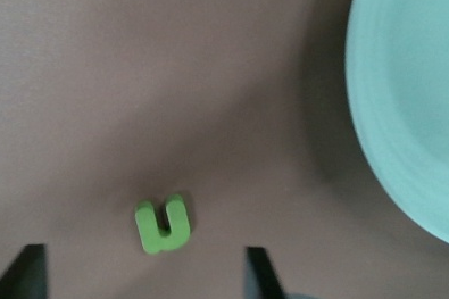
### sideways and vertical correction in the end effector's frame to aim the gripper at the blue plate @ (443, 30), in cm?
12.9 cm right; 8.9 cm up

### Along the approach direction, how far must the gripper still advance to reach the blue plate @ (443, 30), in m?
Approx. 0.039 m

